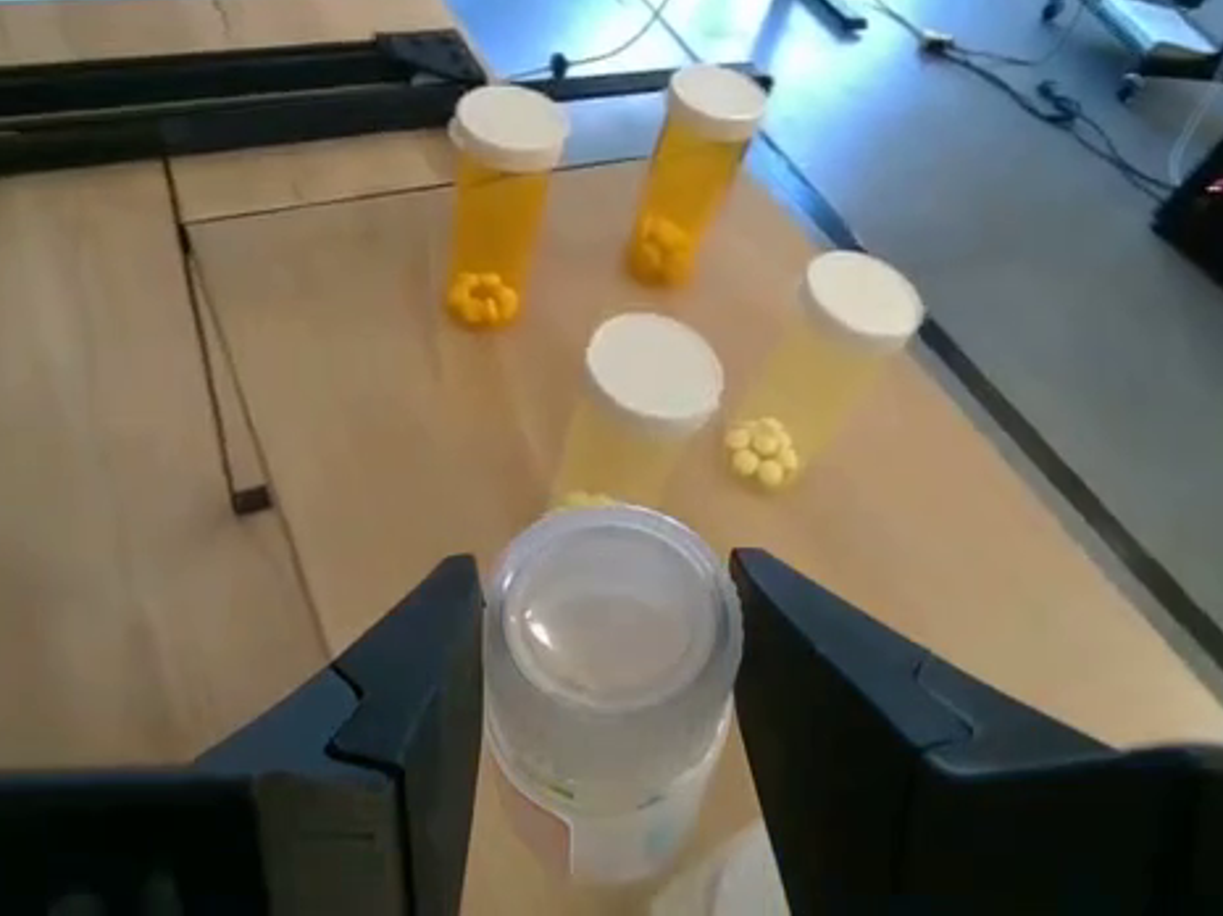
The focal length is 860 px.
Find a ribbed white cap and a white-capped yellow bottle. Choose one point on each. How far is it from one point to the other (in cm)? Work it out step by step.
Ribbed white cap: pixel (858, 296), depth ≈ 18.1 cm
White-capped yellow bottle: pixel (716, 101), depth ≈ 22.1 cm
Gap across the image ≈ 6.1 cm
Depth gap = 22.1 - 18.1 = 4.0 cm
Total distance = √(gap across the image² + depth gap²) = √(6.1² + 4.0²) = 7.3 cm
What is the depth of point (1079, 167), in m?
2.421
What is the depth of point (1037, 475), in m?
1.644
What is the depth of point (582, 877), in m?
0.127
